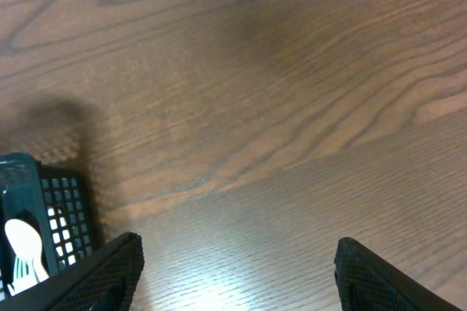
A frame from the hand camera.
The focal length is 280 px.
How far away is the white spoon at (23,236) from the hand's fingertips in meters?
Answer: 0.321
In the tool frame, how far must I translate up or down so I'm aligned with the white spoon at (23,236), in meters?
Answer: 0.138 down
